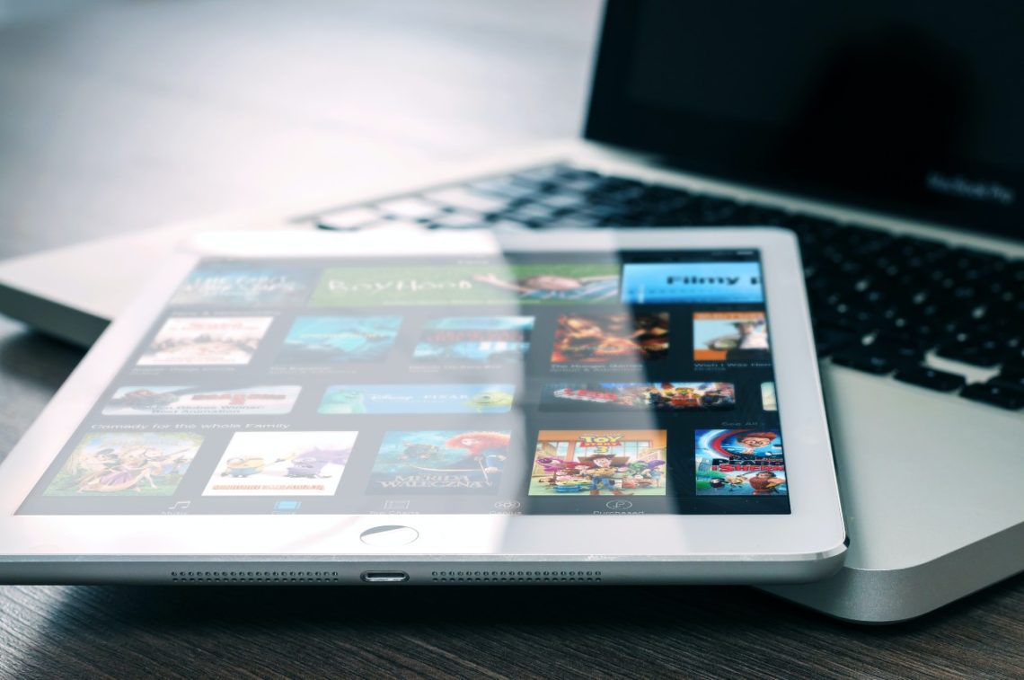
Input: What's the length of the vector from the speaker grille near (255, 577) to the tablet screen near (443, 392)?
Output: 2.5 inches.
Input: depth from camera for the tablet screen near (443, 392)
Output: 14.8 inches.
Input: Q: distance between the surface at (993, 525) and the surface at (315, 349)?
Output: 6.0 inches.
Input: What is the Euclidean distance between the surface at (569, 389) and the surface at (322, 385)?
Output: 2.1 inches.
